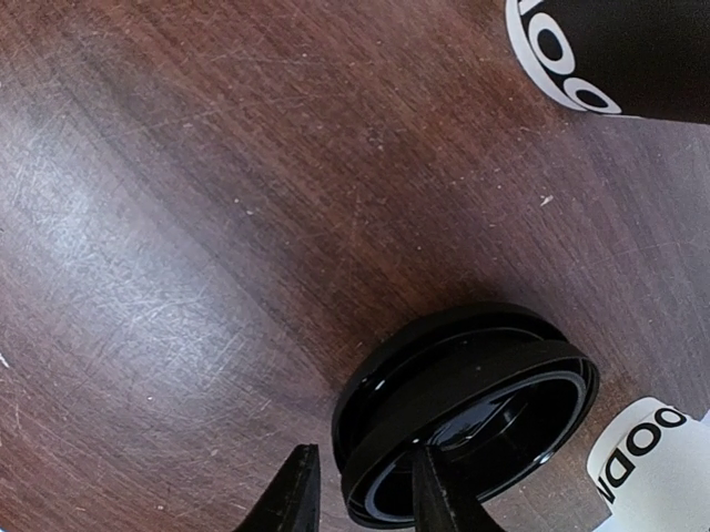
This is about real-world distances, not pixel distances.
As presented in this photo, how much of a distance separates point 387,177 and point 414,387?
63mm

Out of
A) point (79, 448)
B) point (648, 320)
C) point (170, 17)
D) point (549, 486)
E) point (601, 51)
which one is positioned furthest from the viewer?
point (549, 486)

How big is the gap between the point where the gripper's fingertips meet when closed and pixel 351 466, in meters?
0.006

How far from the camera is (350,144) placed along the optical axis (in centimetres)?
11.0

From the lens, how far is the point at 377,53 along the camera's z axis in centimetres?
10.3

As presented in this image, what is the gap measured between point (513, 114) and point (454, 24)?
1.42 inches

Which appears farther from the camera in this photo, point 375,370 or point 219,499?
point 219,499

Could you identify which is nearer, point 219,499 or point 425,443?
point 425,443

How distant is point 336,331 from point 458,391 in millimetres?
49

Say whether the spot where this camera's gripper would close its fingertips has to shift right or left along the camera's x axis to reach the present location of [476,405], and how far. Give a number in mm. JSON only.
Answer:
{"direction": "right", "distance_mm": 27}

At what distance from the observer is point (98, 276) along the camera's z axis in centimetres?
10.8

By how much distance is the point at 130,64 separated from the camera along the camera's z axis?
0.092 meters

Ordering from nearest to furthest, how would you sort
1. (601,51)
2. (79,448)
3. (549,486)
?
(601,51) → (79,448) → (549,486)

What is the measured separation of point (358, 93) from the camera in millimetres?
106

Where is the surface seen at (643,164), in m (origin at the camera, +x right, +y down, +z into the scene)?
(0.121, -0.042, 0.126)

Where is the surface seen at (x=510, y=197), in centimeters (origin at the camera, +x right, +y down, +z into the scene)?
(5.2, -2.2, 12.1)

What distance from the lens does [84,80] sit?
9.0cm

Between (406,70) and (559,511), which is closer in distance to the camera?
(406,70)

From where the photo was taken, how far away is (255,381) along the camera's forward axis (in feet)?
0.410

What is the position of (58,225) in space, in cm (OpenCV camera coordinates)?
(-10.5, -1.3, 10.1)

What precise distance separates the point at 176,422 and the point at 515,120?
166 millimetres

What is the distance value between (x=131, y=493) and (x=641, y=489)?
0.795 ft

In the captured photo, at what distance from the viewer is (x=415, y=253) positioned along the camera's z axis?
0.121m

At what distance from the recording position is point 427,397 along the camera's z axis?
92mm

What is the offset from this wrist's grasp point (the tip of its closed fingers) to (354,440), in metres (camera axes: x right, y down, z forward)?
(-0.004, 0.001, 0.018)

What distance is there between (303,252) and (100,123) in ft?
0.265

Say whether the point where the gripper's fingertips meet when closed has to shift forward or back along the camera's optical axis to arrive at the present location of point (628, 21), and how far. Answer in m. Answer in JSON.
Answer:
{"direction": "back", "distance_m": 0.037}
